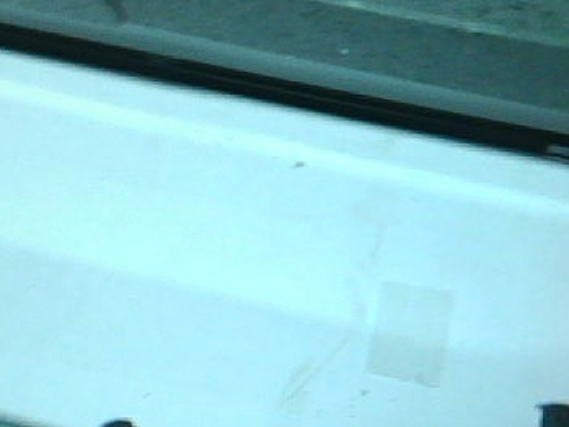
> camera to the spot at pixel x=134, y=142 distance pls
Roughly 37.5 cm.
> Need depth of the spot at pixel x=379, y=51 from the camera.
28.7 cm.
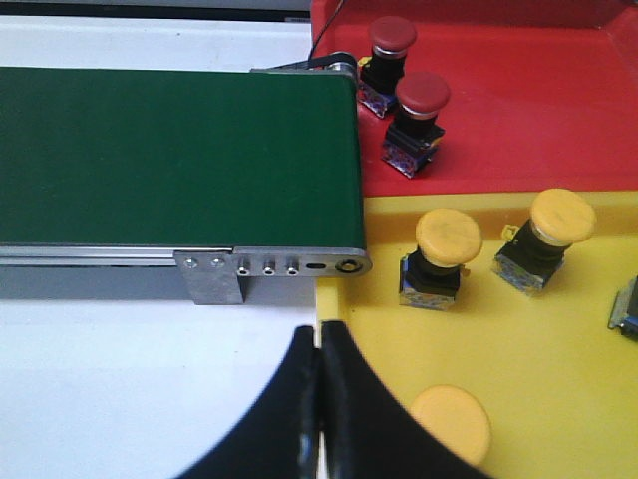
> camera to the spot at pixel x=126, y=135 distance pls
Roughly 32.5 cm.
> Need depth of the spot at pixel x=540, y=38 from the camera.
50.8 cm.
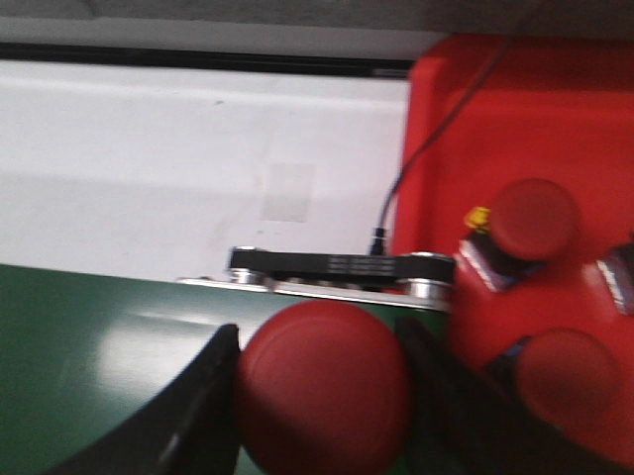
> camera to the spot at pixel x=83, y=81 distance pls
Roughly 37.2 cm.
> Need depth of the spot at pixel x=72, y=423 from the camera.
21.7 cm.
